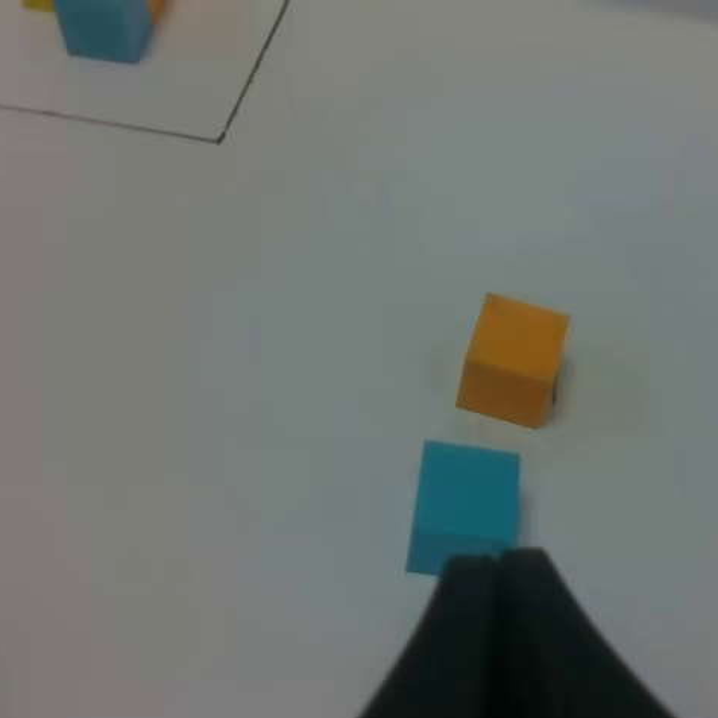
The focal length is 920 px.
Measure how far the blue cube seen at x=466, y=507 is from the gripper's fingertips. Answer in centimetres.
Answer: roughly 23.6 centimeters
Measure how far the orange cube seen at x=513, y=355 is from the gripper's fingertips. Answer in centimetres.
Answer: roughly 28.5 centimeters
